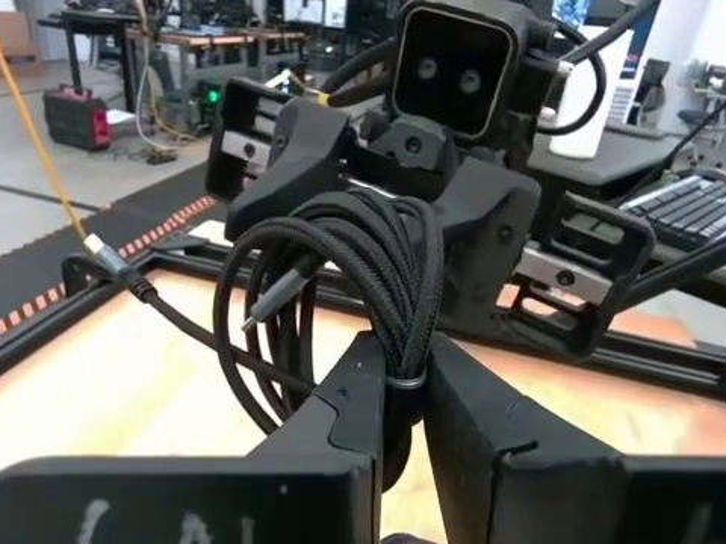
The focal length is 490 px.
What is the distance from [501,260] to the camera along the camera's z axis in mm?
189

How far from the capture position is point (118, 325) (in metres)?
0.53

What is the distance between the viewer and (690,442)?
0.47m

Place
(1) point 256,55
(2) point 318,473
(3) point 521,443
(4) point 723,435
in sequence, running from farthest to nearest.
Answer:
(1) point 256,55 → (4) point 723,435 → (3) point 521,443 → (2) point 318,473

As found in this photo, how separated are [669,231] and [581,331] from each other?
63.8cm

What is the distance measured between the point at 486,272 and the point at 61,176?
11.594ft

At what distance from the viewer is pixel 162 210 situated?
2.75 metres

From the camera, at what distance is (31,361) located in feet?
1.51

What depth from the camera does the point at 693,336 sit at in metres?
0.63

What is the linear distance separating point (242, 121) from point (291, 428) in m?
0.19

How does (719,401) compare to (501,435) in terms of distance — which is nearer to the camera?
(501,435)

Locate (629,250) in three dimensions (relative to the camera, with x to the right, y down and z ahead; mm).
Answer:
(100, -8, 185)

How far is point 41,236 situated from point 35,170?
1.07 meters

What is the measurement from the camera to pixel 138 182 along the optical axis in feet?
10.27

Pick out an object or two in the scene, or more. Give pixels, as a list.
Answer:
- black coiled USB-C cable (363,259)

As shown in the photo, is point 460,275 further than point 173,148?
No

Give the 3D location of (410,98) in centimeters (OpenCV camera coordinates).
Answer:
(2.1, -7.6, 21.6)

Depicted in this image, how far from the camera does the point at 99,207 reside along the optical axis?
106.74 inches
